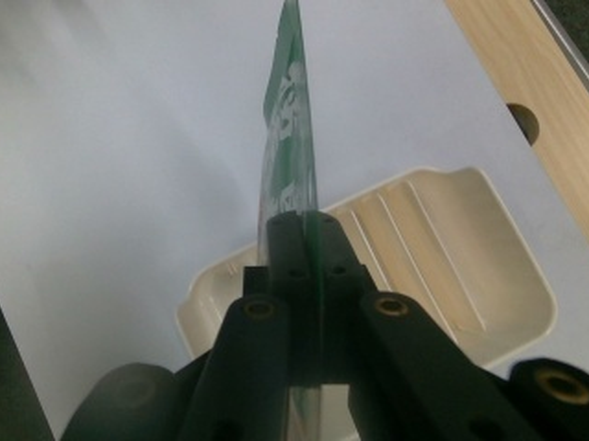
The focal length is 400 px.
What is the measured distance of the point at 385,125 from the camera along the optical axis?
14.82 inches

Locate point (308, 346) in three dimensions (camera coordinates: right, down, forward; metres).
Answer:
(0.003, 0.026, 0.081)

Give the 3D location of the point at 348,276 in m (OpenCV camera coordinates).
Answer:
(0.011, 0.012, 0.086)

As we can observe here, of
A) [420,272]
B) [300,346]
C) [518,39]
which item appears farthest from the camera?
[518,39]

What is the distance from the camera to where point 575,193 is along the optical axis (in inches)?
16.07

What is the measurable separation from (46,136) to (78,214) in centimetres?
8.0

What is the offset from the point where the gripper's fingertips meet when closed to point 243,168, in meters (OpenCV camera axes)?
(-0.047, -0.054, 0.253)

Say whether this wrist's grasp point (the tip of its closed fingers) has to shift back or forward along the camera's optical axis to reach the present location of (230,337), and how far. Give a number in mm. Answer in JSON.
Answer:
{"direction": "back", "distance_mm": 46}

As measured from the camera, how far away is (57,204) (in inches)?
13.85

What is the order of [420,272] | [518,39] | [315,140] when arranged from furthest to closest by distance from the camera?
[518,39]
[315,140]
[420,272]

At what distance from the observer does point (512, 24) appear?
0.419 meters

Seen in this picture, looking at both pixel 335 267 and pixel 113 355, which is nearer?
pixel 335 267

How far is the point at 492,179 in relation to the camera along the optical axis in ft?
1.244

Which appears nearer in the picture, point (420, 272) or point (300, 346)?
point (300, 346)

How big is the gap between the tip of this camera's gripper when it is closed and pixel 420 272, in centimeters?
25.4

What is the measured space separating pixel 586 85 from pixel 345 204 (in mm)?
293

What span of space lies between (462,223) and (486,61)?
0.625 feet

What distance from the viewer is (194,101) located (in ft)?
1.208

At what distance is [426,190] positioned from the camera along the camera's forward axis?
1.100 feet

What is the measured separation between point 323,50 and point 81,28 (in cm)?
23.3

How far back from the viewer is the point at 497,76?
41.3cm

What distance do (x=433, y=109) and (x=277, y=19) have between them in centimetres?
17.0

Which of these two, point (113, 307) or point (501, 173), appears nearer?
point (113, 307)

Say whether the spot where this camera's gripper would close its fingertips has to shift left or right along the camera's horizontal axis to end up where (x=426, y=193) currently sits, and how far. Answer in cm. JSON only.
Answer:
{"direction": "right", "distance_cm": 10.7}

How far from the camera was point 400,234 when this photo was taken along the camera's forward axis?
34.5cm

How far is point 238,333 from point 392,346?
0.083 feet

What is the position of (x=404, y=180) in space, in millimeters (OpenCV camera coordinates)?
(87, -32, 329)
